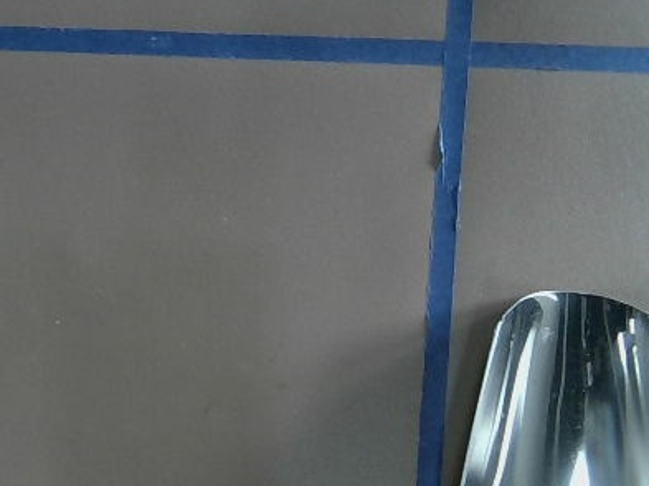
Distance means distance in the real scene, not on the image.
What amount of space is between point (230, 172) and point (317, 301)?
6.4 centimetres

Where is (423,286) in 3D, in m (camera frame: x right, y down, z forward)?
(0.040, 0.018, 0.314)

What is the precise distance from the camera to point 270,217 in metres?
0.313

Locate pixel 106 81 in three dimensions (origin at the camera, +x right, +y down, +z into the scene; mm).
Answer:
(-90, -67, 313)

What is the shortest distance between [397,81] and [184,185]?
96 mm

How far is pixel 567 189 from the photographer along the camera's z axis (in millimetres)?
314

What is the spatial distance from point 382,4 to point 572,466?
196 millimetres

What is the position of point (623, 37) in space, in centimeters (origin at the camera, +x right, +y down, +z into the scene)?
(11.7, -8.1, 31.3)

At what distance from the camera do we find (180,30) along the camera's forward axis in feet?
1.026

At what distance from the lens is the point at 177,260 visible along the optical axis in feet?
1.028

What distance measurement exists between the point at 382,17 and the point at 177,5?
8.3cm

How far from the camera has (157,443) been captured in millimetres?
314

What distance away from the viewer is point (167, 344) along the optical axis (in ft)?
1.028

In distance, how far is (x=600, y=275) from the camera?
31.4 centimetres

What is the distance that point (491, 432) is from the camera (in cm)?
30.1

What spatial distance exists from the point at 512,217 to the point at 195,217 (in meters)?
0.128

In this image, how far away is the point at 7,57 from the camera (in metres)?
0.312
